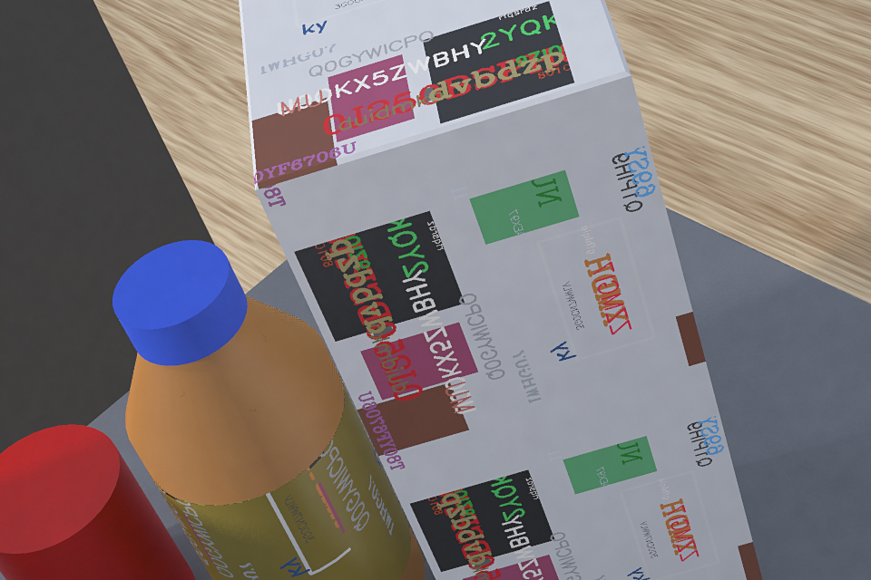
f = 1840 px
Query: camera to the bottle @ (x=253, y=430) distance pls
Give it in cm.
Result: 44.9 cm.
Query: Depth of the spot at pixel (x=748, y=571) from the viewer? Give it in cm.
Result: 43.6 cm.
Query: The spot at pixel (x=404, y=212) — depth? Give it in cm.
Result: 34.9 cm.
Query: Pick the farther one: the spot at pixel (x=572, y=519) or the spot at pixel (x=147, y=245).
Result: The spot at pixel (x=147, y=245).
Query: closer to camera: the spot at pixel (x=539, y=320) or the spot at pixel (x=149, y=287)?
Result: The spot at pixel (x=539, y=320).
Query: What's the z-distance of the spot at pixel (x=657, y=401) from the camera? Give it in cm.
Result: 39.2 cm.
